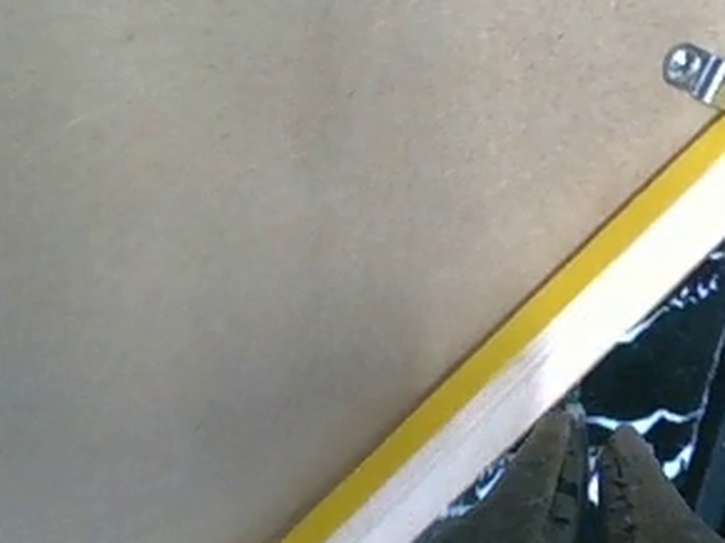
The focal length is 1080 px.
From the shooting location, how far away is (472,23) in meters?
0.16

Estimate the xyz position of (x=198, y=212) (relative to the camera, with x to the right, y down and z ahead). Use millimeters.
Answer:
(-21, -8, 154)

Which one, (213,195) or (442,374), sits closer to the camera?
(213,195)

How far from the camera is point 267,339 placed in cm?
16.8

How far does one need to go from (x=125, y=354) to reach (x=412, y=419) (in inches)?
1.90

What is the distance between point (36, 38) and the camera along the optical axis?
137 millimetres

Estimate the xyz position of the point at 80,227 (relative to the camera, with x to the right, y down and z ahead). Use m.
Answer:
(-0.035, -0.005, 0.150)

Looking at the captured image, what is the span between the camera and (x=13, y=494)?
6.59 inches

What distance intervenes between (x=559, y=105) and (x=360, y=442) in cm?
6.4

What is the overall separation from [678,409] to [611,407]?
20 mm

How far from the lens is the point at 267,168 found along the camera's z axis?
15.4 cm

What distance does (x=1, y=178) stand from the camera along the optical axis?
144 millimetres

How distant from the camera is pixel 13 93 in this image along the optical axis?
0.457 feet

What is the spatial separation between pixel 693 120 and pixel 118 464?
0.11m

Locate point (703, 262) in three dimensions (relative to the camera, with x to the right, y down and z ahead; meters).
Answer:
(0.069, -0.002, 0.212)

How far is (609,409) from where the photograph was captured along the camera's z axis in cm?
22.2

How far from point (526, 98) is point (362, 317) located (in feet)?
0.14

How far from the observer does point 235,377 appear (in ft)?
0.56
